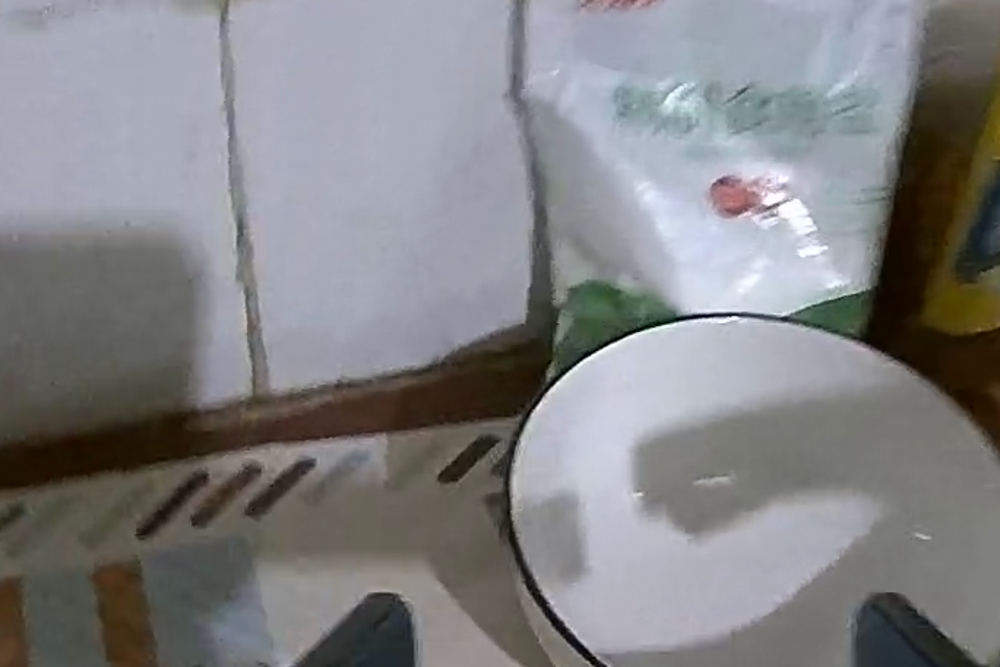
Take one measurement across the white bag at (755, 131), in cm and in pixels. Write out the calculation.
Real size ≈ 10.6 cm
Opposite edges: (526, 121), (900, 138)
Size in pixels = √((900 − 526)² + (138 − 121)²) = 374 px
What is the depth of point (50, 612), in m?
0.251
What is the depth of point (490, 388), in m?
0.337
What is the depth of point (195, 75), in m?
0.247
